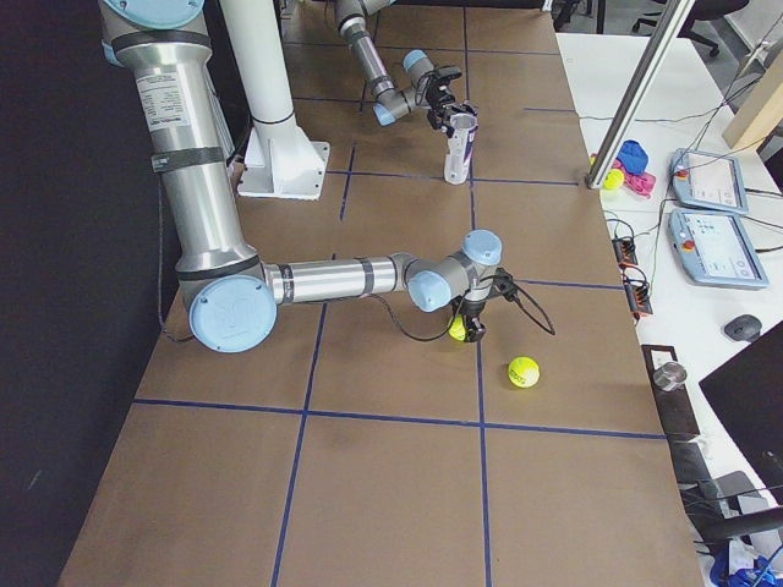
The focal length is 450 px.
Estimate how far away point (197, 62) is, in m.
0.574
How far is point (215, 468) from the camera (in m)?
0.957
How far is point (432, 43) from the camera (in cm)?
196.6
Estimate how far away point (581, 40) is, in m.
2.193
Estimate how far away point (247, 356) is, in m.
1.103
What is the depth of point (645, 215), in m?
1.514
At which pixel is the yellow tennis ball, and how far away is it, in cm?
(524, 371), 101.8 cm
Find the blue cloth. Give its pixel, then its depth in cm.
(631, 154), 168.1 cm
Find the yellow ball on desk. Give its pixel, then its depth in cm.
(616, 179), 154.8 cm
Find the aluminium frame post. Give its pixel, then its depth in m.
(662, 45), 1.059 m
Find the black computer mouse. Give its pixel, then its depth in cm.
(744, 327), 124.4 cm
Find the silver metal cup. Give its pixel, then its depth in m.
(669, 376), 1.088 m
